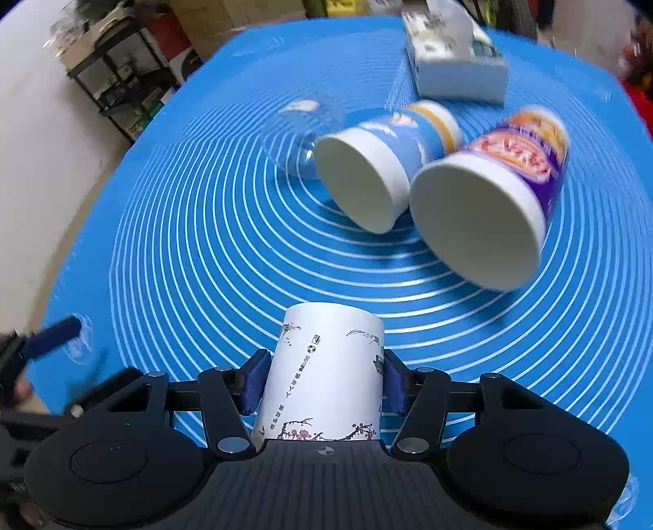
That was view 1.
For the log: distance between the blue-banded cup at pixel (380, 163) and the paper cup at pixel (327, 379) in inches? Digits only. 4.4
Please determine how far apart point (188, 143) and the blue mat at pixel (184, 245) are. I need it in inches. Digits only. 5.7
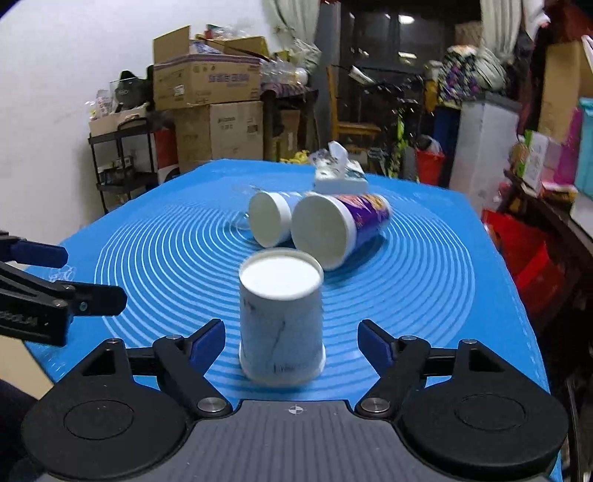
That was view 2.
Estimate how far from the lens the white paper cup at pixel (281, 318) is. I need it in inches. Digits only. 6.1
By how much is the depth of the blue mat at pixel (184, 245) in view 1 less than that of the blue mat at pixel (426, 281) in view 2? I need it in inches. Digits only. 1.9
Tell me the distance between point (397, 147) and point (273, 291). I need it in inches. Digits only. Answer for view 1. 4.8
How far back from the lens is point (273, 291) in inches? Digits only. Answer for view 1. 8.1
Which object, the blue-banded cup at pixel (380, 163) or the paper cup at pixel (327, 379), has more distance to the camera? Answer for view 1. blue-banded cup
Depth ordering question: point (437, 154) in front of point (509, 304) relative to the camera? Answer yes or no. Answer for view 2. no
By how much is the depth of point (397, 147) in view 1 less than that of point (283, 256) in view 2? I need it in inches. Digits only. 1.3
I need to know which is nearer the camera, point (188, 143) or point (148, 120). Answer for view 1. point (188, 143)
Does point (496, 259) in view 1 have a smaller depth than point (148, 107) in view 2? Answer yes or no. yes
